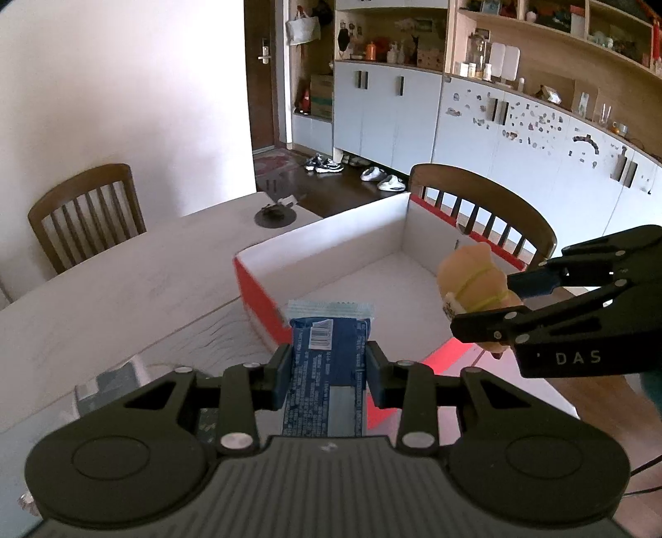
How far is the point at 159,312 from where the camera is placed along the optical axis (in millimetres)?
403

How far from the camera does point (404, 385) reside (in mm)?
101

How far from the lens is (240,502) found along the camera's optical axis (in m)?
0.043

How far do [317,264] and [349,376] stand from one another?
29.6 cm

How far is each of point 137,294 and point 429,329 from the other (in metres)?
0.446

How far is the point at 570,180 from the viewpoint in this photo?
4.083ft

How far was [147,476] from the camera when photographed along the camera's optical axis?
4.4 centimetres

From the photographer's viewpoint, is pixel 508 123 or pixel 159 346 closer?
pixel 159 346

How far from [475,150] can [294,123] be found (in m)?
1.660

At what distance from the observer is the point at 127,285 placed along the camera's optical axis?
1.446 ft

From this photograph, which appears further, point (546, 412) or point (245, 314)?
point (245, 314)

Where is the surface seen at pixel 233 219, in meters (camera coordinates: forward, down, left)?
(0.604, -0.127, 0.200)

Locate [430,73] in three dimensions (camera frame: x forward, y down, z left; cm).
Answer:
(148.8, -124.2, -58.9)

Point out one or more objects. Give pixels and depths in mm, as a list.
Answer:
- desk (104, 282): 443 mm
- blue snack packet (327, 352): 133 mm

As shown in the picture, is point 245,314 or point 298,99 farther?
point 298,99

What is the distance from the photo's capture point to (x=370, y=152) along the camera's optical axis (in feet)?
6.866

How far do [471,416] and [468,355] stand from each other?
1.084 ft

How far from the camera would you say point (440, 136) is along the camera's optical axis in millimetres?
1677
